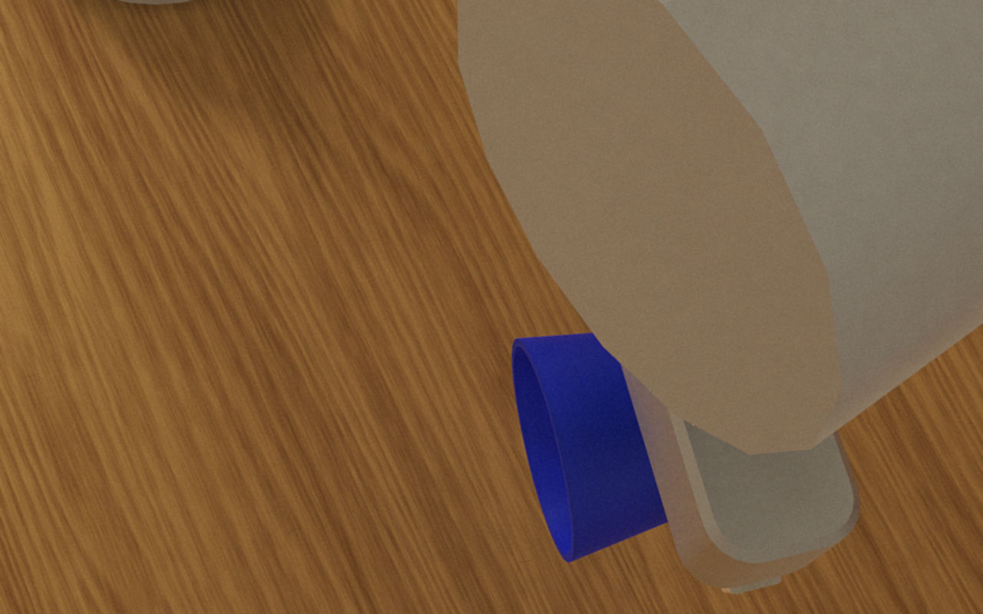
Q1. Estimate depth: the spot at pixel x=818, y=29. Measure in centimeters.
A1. about 21.4cm

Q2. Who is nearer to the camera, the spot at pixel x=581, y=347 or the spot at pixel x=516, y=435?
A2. the spot at pixel x=581, y=347

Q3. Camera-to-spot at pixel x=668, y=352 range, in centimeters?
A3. about 27.9cm

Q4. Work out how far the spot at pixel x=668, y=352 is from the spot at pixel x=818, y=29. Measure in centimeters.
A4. about 8.4cm

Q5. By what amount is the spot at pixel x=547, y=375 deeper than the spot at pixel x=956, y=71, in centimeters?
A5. about 26.0cm

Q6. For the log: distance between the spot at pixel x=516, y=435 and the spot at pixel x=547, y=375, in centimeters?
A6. about 15.0cm

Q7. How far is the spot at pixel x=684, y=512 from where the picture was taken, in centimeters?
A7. about 40.2cm

